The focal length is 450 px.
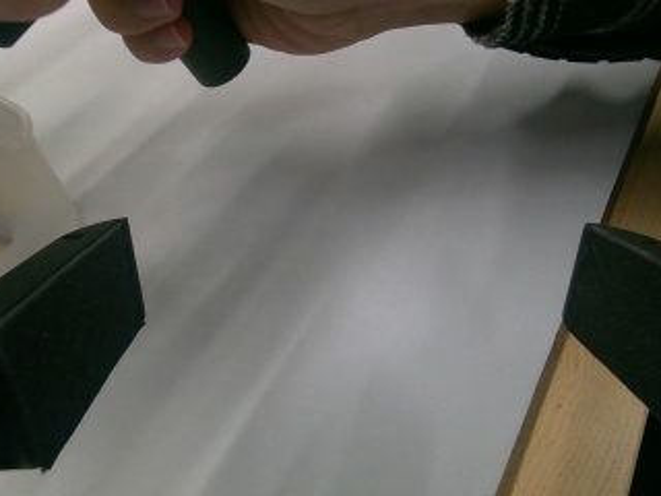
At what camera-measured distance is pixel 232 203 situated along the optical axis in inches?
7.26

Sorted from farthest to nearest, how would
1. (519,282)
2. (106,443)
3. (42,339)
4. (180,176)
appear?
(180,176), (519,282), (106,443), (42,339)

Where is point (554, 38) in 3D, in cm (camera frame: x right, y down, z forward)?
(8.5, -8.0, 17.1)

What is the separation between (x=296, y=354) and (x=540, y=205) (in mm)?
109

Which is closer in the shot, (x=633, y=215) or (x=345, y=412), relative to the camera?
(x=345, y=412)

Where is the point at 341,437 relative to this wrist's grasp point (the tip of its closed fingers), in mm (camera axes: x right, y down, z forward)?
(-5, 48, 16)

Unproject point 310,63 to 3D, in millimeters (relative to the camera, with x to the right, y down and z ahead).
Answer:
(-11, -99, 239)

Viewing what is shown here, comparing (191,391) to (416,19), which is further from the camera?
(416,19)

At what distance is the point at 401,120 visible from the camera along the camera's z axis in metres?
0.21

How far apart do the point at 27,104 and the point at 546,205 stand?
26.3 centimetres

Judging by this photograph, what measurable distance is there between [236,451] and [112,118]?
178 millimetres

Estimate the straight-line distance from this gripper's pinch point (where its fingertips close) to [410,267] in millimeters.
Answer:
52

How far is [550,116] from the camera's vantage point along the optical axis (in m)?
0.20

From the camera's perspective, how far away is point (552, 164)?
7.30 inches

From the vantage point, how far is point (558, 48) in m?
0.18

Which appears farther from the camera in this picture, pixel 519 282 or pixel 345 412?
pixel 519 282

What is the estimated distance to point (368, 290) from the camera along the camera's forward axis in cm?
15.6

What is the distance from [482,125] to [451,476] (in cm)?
14.7

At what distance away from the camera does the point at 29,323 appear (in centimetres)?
6.0

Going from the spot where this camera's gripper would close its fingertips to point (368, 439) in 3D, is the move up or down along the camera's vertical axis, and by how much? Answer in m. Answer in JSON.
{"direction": "down", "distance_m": 0.048}

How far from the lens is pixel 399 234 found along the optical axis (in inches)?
6.67

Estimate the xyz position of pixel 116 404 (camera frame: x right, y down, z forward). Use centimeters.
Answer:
(-6.7, 4.9, 13.8)

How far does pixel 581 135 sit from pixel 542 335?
10.1cm

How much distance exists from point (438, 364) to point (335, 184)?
0.277 ft

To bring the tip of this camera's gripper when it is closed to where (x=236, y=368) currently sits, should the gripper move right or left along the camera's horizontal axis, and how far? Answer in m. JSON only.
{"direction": "left", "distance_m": 0.038}

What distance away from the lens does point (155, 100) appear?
0.23 meters

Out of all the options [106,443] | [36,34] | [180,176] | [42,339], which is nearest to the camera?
[42,339]
